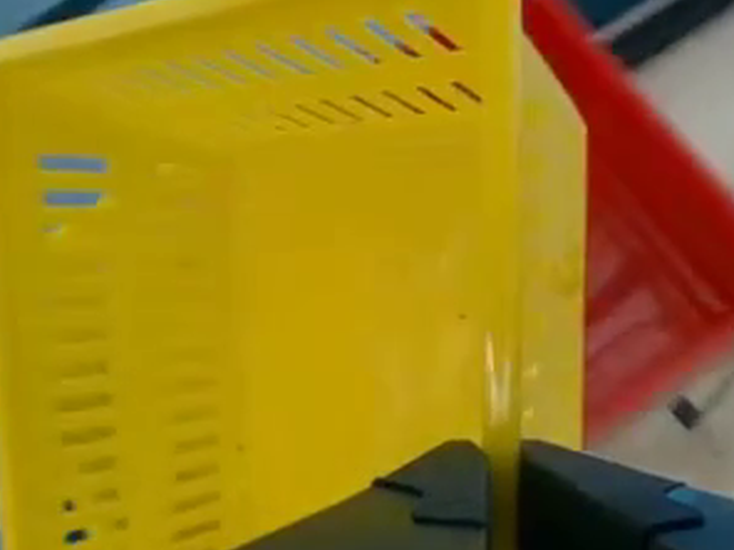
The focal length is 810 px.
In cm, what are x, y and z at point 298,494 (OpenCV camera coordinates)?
(-1.6, 5.1, 18.5)

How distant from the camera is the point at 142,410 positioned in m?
0.18

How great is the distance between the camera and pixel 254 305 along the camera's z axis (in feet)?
0.64

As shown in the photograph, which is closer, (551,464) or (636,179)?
(551,464)

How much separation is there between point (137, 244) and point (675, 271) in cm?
20.3

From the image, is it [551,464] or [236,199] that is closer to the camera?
[551,464]

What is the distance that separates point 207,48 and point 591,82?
19.0cm

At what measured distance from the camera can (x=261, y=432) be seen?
0.628ft

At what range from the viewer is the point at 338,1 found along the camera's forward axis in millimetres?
131

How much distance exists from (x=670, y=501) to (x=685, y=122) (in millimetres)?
478

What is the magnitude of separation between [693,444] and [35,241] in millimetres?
376

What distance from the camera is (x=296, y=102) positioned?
17.0cm

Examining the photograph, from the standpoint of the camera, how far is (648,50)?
0.52 meters

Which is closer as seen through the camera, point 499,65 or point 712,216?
point 499,65

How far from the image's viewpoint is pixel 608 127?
30.1 cm

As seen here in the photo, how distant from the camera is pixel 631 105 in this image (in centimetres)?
28.5

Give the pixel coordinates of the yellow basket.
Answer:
(494, 395)

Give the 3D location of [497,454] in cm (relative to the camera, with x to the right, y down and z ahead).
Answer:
(1.6, 2.2, 9.8)
